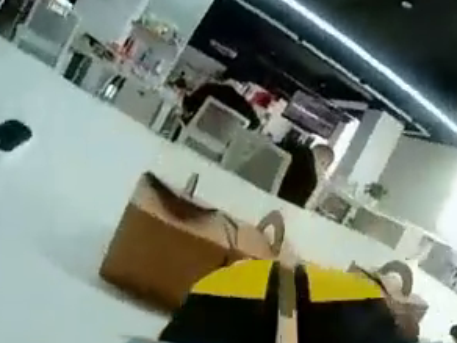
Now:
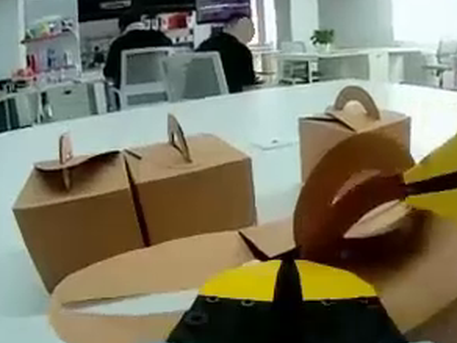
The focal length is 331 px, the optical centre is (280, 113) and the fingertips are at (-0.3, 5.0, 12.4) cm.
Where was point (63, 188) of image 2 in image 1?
[174, 212]
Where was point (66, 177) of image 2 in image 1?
[179, 206]
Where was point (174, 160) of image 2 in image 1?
[263, 247]
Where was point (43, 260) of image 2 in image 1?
[117, 253]
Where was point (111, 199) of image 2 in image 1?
[210, 248]
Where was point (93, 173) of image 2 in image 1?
[199, 216]
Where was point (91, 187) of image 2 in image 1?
[200, 228]
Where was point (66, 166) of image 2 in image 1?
[191, 201]
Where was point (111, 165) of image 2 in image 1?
[212, 218]
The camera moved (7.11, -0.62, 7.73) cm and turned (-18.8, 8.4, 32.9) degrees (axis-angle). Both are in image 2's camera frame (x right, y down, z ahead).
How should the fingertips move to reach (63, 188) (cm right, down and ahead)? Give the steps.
Same point in image 1: (174, 212)
Lens distortion: too large to triangulate
Depth ≈ 20.8 cm
Right of the camera ≈ -16.5 cm
Down from the camera ≈ 5.7 cm
Offset = (right, down, depth) - fingertips = (-16.5, 5.7, 20.8) - (-0.3, 5.0, 12.4) = (-16.2, 0.7, 8.4) cm
Between the fingers? no
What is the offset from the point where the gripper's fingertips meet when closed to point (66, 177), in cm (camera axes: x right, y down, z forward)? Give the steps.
Same point in image 1: (179, 206)
Lens distortion: too large to triangulate
Depth ≈ 20.9 cm
Right of the camera ≈ -16.1 cm
Down from the camera ≈ 4.9 cm
Offset = (right, down, depth) - fingertips = (-16.1, 4.9, 20.9) - (-0.3, 5.0, 12.4) = (-15.8, -0.1, 8.5) cm
Between the fingers? no
